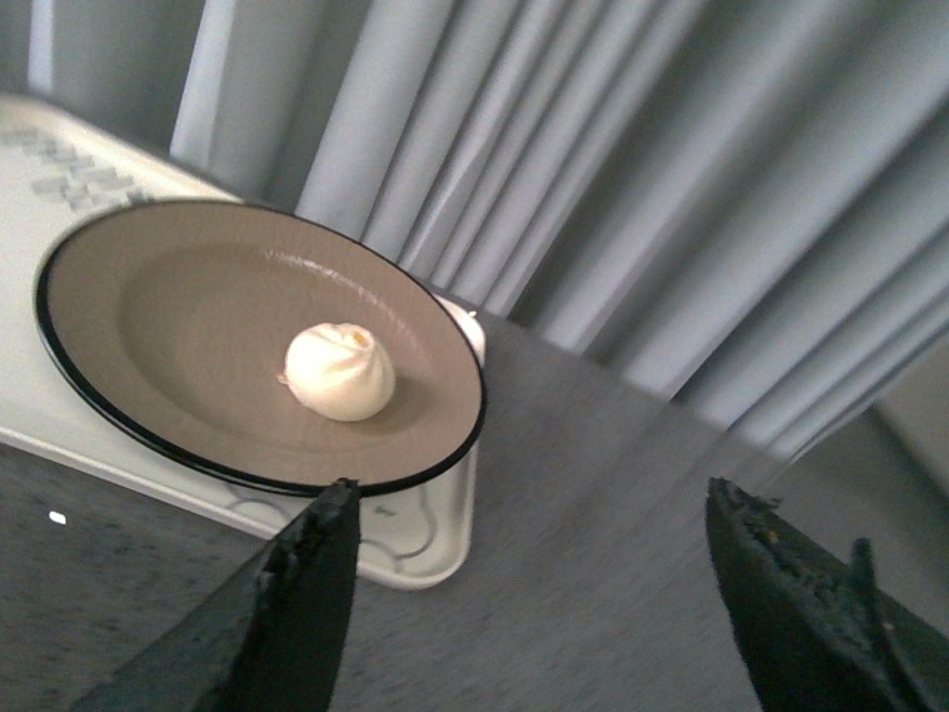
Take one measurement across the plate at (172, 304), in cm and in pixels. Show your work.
Real size ≈ 22.1 cm
Edge pixels: (41, 275), (481, 422)
Size in the image = √((481 − 41)² + (422 − 275)²) = 464 px
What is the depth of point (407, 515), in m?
0.32
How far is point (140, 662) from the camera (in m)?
0.06
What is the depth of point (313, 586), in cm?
7.6
